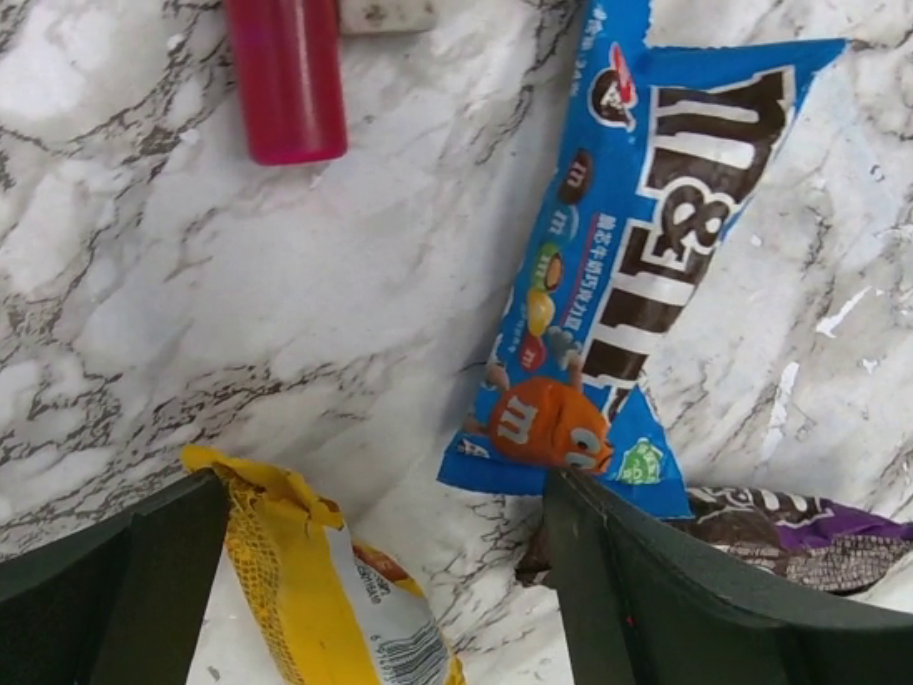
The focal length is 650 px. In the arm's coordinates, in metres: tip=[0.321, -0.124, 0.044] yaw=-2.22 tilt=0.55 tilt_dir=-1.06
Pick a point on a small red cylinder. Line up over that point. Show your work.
Small red cylinder: pixel (285, 34)
Spot straight below the gripper: (362, 433)
Error right in the picture ≈ -0.016 m
Error up in the picture ≈ 0.090 m
Picture right, in the arm's axes = (cos(yaw), sin(yaw)) = (cos(-2.22), sin(-2.22)) = (-0.605, -0.797)
Picture up, in the arm's axes = (-sin(yaw), cos(yaw)) = (0.797, -0.605)
Move = error right × picture right + error up × picture up = -0.016 × (-0.605, -0.797) + 0.090 × (0.797, -0.605) = (0.081, -0.042) m
Target = tip + move = (0.321, -0.124) + (0.081, -0.042) = (0.402, -0.166) m
Length of the move = √(0.081² + (-0.042)²) = 0.091 m
Lined up before moving (within 0.02 m)? 0.091 ≥ 0.02, so no
